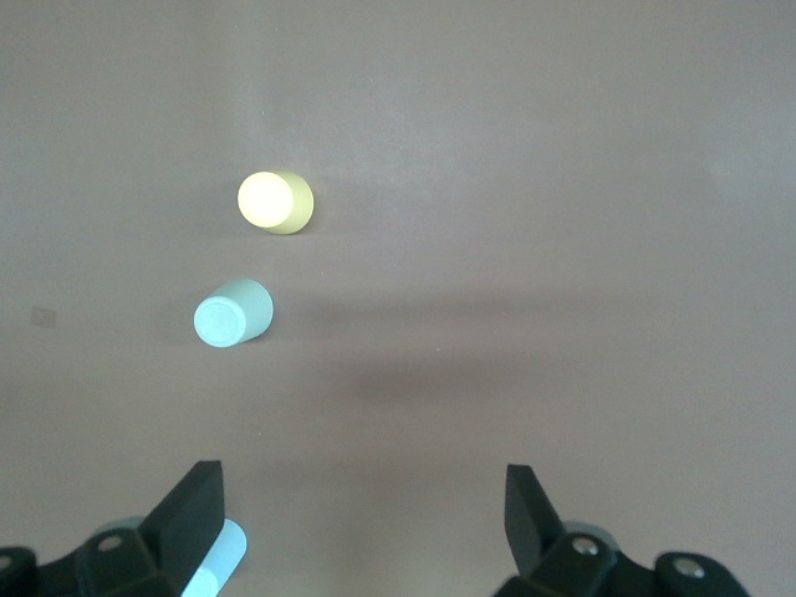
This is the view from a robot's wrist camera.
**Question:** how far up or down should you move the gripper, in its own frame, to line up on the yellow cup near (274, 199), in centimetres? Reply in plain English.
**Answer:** For the arm to point straight at the yellow cup near (274, 199), its up/down shift in the gripper's frame is 12.4cm up.

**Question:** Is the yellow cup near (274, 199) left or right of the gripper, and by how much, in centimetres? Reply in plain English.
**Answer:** Compared with the fingertips, the yellow cup near (274, 199) sits off to the side by 11.7cm to the left.

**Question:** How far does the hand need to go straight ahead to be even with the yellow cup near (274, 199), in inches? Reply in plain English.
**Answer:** The approach depth from the fingertips to the yellow cup near (274, 199) is about 13.9in.

